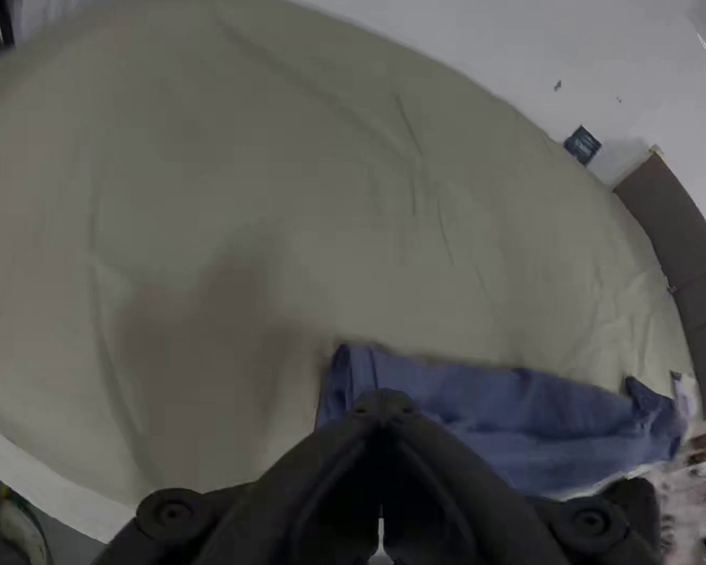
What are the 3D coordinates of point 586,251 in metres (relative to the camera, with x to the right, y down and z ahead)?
(0.450, -0.056, 0.468)

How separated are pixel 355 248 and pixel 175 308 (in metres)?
0.143

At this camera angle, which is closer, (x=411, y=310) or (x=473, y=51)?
(x=411, y=310)

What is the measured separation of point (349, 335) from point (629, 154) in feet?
5.255

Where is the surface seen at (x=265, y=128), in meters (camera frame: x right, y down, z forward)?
(-0.091, -0.151, 0.270)

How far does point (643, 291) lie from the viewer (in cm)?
55.9

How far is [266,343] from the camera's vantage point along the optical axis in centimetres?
18.8

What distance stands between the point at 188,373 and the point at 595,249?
70.9 cm

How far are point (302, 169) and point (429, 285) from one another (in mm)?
155

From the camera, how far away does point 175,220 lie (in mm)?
196

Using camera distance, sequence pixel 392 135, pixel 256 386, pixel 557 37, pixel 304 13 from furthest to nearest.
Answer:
pixel 557 37 → pixel 304 13 → pixel 392 135 → pixel 256 386

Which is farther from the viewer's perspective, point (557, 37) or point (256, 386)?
point (557, 37)

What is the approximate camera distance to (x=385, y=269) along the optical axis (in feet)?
0.807

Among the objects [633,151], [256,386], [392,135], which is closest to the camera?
[256,386]

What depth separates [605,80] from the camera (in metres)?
0.710

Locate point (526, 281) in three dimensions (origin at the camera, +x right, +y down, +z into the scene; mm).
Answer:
(206, 1, 323)

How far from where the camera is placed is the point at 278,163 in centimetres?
25.5

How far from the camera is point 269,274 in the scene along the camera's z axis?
208 millimetres

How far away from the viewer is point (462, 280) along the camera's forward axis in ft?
0.905

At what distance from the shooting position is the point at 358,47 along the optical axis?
0.490 metres

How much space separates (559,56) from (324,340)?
1244 millimetres

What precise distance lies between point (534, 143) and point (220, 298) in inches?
32.69

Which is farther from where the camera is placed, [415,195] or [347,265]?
[415,195]
